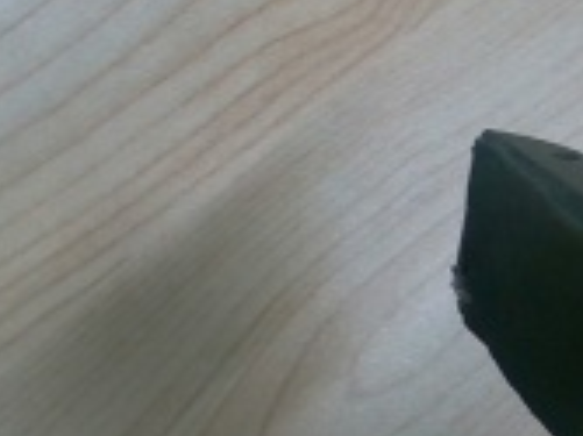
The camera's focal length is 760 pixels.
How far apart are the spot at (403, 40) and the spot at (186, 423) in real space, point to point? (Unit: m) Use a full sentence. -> A string stretched from the spot at (403, 40) to the spot at (186, 423) would measure 0.082 m.
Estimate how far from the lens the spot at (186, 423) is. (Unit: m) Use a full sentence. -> From the viewpoint of this photo, the spot at (186, 423) is 0.137 m away.
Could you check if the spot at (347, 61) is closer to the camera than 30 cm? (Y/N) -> Y.
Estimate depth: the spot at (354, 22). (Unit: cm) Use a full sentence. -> The estimated depth of the spot at (354, 22) from the camera is 14.7 cm.
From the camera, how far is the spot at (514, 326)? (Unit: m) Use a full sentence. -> Seen from the camera, the spot at (514, 326) lies at a depth of 0.101 m.
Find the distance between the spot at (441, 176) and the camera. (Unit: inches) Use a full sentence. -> The spot at (441, 176) lies at roughly 5.9 in from the camera.
